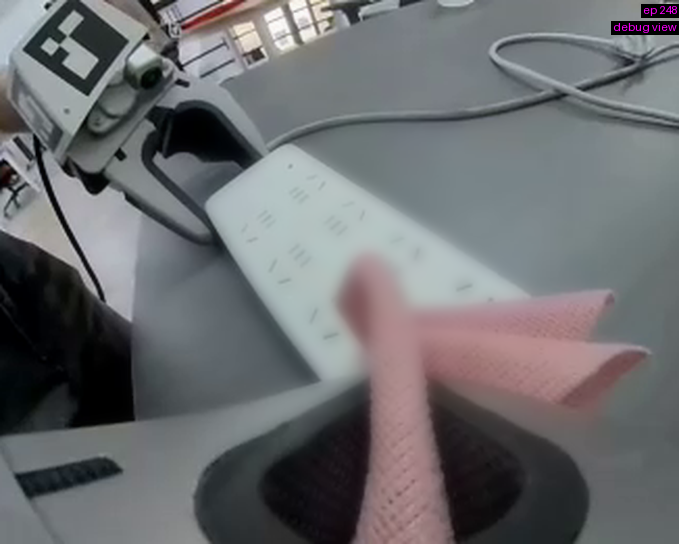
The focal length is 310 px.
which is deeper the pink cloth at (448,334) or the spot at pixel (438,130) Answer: The spot at pixel (438,130)
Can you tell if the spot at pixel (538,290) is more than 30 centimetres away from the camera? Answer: No
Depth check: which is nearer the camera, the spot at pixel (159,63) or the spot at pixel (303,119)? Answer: The spot at pixel (159,63)
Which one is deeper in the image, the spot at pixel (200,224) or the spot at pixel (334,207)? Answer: The spot at pixel (200,224)
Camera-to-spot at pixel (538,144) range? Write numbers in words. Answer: Nineteen centimetres
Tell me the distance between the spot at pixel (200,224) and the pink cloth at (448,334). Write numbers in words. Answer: Nineteen centimetres
